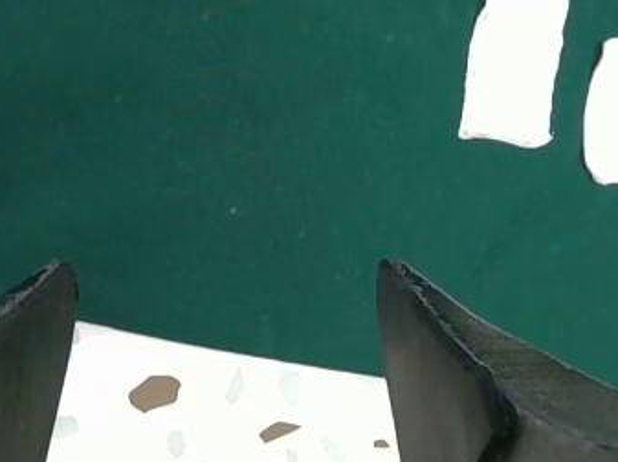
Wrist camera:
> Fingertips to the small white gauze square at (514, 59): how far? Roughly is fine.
8 in
